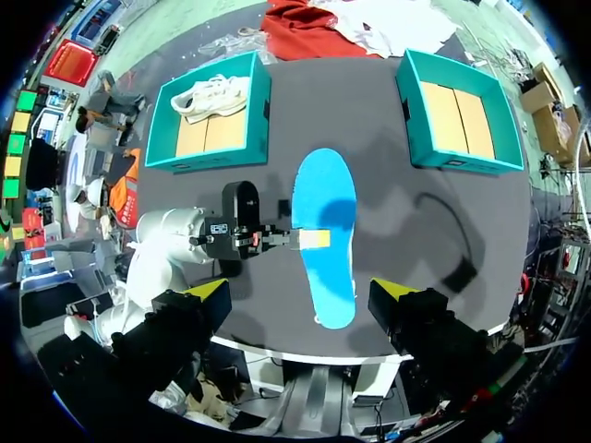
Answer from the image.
[request] Determine the distance from the surface at x=389, y=224 to the surface at x=304, y=305. Answer in a sentence.
[reply] The 3D distance between the surface at x=389, y=224 and the surface at x=304, y=305 comes to 33.1 cm.
[request] If I'm looking through this camera, how far away is the insole at x=326, y=275? Answer in a sentence.
[reply] The estimated depth of the insole at x=326, y=275 from the camera is 25.5 cm.
[request] which of the surface at x=304, y=305 and the surface at x=323, y=257 does the camera see from farther away
Answer in a sentence.
[reply] Measured from the camera, the farther of the surface at x=304, y=305 and the surface at x=323, y=257 is the surface at x=304, y=305.
[request] Which is nearer in depth, the surface at x=323, y=92 or the surface at x=352, y=210? Answer in a sentence.
[reply] Between the surface at x=323, y=92 and the surface at x=352, y=210, the lens is nearest to the surface at x=352, y=210.
[request] How far from the camera would you say the surface at x=389, y=224 is? Answer in a sentence.
[reply] From the lens, the surface at x=389, y=224 is about 47.4 cm away.
[request] How far away from the viewer does the surface at x=260, y=239 sit? Answer in a sentence.
[reply] The surface at x=260, y=239 lies at roughly 25.1 cm from the camera.
